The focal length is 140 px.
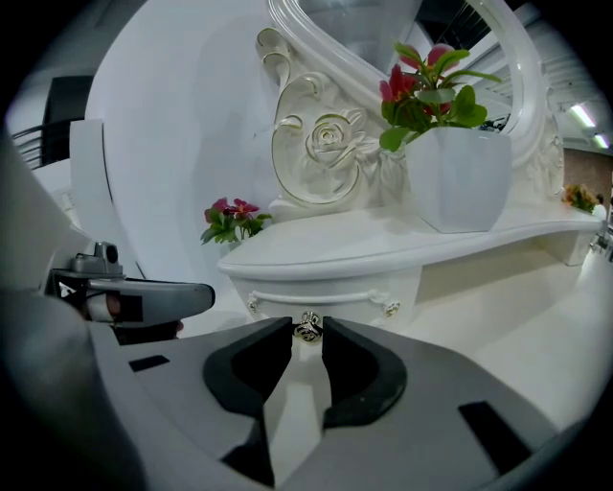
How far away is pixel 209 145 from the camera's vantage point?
222 millimetres

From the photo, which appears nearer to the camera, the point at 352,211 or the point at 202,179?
the point at 352,211

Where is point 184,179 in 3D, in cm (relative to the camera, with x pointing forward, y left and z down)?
(25.8, 28.7, -15.2)

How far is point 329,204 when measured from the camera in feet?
0.626

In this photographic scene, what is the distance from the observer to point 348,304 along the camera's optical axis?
4.03 inches

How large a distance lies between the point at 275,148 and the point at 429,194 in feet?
0.607

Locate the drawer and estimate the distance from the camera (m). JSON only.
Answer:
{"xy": [326, 289], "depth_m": 0.097}

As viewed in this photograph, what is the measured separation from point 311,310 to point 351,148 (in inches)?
6.93

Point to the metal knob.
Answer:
(308, 332)

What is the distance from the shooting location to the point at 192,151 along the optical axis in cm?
23.0

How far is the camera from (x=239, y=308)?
19.3cm

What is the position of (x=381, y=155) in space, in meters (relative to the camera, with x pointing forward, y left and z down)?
(0.151, -0.091, -0.111)

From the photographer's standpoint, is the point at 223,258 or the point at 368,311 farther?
the point at 223,258

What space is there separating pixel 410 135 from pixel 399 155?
0.166 feet

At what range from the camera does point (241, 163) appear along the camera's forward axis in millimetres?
229

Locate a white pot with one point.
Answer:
(460, 177)

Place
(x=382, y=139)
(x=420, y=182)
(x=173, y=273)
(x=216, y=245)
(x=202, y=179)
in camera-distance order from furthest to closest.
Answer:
(x=173, y=273) → (x=216, y=245) → (x=202, y=179) → (x=382, y=139) → (x=420, y=182)

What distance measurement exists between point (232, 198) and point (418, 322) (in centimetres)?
34.1

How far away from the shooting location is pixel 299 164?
7.18 inches

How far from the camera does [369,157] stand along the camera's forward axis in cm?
15.5
